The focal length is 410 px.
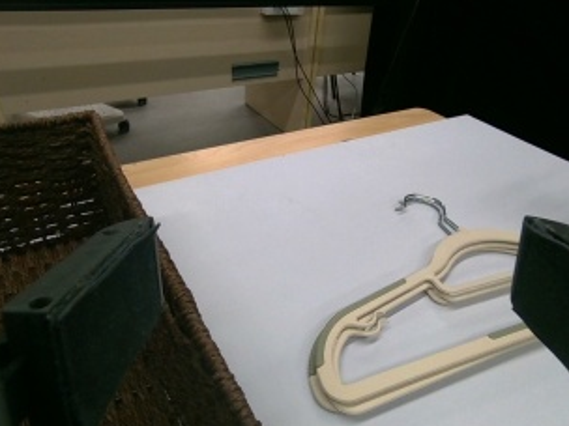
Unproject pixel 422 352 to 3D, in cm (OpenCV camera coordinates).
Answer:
(10.5, 10.6, 30.7)

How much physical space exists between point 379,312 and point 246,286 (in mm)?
114

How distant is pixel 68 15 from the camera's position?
120.6 centimetres

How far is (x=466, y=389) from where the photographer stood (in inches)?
11.14

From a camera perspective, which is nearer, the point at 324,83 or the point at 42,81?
the point at 42,81

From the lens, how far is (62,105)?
1.329 meters

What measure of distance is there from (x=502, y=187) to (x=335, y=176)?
0.220 meters

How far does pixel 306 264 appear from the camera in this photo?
378 mm

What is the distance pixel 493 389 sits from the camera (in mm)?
284

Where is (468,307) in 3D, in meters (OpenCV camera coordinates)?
(0.160, 0.082, 0.347)

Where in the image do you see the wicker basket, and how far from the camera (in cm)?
(29, 184), 33.7 cm

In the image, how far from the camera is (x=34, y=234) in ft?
1.175

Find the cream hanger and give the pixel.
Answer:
(420,314)

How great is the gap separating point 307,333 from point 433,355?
9.4 centimetres

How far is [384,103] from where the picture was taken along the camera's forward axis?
1.580 metres

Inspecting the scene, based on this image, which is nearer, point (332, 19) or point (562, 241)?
point (562, 241)

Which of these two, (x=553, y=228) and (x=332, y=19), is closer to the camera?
(x=553, y=228)

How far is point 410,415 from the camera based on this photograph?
26.5 cm

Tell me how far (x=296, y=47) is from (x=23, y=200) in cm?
148.8
